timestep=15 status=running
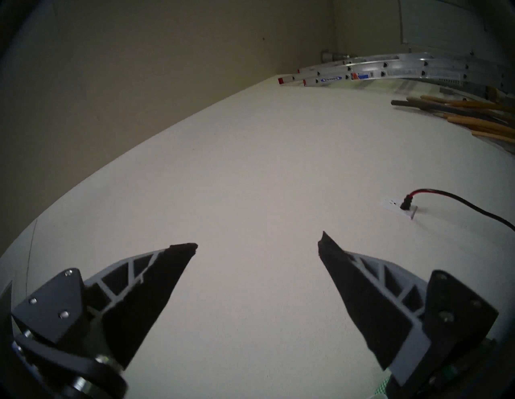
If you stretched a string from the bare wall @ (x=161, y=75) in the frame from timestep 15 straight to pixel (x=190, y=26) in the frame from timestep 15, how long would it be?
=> The vector from the bare wall @ (x=161, y=75) in the frame from timestep 15 to pixel (x=190, y=26) in the frame from timestep 15 has a length of 557 mm.
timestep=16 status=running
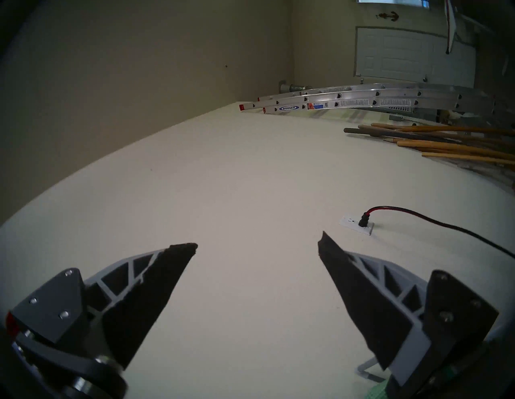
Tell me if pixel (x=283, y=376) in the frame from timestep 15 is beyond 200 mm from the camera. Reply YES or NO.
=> YES
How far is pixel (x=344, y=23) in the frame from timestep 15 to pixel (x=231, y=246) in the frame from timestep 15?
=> Between pixel (x=344, y=23) in the frame from timestep 15 and pixel (x=231, y=246) in the frame from timestep 15, the distance is 4209 mm.
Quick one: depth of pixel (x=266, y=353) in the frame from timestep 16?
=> Pixel (x=266, y=353) in the frame from timestep 16 appears at a camera distance of 414 mm.
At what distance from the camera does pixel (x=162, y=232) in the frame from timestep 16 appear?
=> Pixel (x=162, y=232) in the frame from timestep 16 appears at a camera distance of 776 mm.
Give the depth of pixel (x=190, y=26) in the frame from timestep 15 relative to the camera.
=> The depth at pixel (x=190, y=26) in the frame from timestep 15 is 1585 mm.
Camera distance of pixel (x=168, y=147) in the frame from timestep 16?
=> The distance between the camera and pixel (x=168, y=147) in the frame from timestep 16 comes out to 1543 mm.
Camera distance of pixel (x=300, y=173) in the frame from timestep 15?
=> Seen from the camera, pixel (x=300, y=173) in the frame from timestep 15 lies at a depth of 883 mm.
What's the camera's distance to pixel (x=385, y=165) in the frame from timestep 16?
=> As far as I can tell, pixel (x=385, y=165) in the frame from timestep 16 is 997 mm from the camera.
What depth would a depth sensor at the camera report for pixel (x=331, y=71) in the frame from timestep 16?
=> The depth of pixel (x=331, y=71) in the frame from timestep 16 is 3363 mm.
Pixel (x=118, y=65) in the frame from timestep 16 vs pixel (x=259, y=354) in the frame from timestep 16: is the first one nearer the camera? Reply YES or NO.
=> NO
